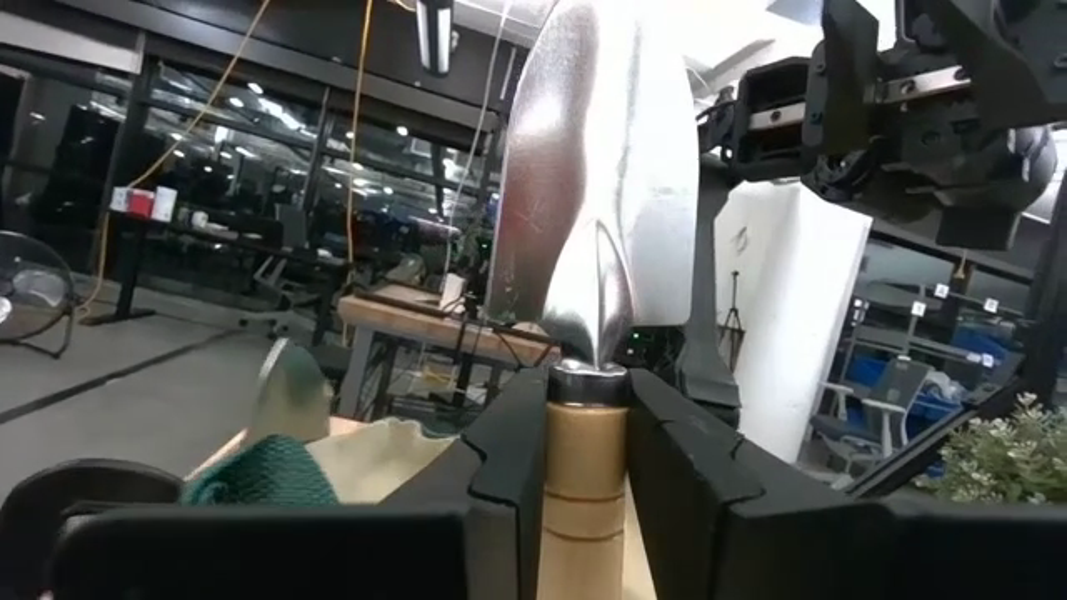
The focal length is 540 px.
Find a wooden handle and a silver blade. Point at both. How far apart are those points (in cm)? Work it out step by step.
Wooden handle: at (584, 519), depth ≈ 9.5 cm
Silver blade: at (591, 275), depth ≈ 10.1 cm
Offset across the image ≈ 4.3 cm
Depth offset = 10.1 − 9.5 = 0.6 cm
Distance = √(offset across the image² + depth offset²) = √(4.3² + 0.6²) = 4.3 cm
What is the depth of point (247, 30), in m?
3.616
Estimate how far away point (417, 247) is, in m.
3.890
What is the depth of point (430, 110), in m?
3.796
